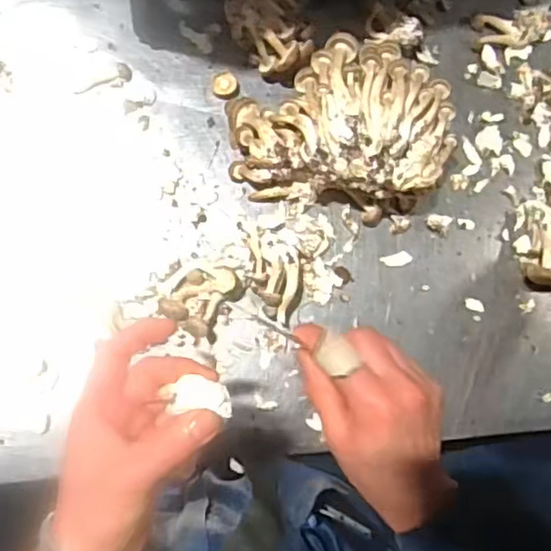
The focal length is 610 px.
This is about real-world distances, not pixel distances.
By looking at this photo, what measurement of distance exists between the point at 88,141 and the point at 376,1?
0.35m

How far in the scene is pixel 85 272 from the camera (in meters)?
0.62

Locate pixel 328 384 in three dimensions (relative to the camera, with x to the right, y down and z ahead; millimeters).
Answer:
(34, 71, 400)

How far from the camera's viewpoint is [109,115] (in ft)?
2.11

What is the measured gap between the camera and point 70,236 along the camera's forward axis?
0.62 meters

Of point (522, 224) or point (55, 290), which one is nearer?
point (55, 290)

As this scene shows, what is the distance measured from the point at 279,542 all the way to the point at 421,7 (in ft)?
1.95

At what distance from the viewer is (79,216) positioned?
62.4 centimetres

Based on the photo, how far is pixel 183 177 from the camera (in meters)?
0.64

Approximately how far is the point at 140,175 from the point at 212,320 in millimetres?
171

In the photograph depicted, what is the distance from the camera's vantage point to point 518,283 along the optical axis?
69.7 cm

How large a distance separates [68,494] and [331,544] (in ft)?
0.68

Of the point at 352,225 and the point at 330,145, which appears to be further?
the point at 352,225

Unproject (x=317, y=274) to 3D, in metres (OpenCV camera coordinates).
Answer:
(0.044, -0.001, 0.650)

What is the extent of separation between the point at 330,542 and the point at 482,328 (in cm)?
32.8

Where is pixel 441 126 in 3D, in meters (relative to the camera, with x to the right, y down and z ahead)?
(0.167, -0.150, 0.630)

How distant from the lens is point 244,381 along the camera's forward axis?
0.64 m

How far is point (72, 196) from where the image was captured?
626mm

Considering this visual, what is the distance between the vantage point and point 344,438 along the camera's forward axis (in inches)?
15.69

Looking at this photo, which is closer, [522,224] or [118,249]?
[118,249]

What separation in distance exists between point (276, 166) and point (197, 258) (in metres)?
0.12
